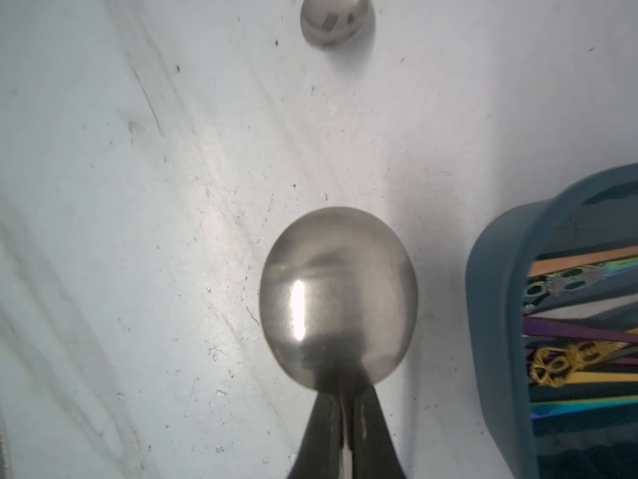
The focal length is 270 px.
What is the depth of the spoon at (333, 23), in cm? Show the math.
Physical size: about 3.6 cm
Edge pixels: (300, 23), (364, 23)
Apparent size = 364 - 300 = 64 px
Distance from the camera = focal length * physical size / apparent size = 270 * 3.6 / 64 = 15.2 cm
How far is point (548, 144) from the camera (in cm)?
15.5
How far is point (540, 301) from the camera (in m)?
0.155
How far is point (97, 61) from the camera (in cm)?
15.6
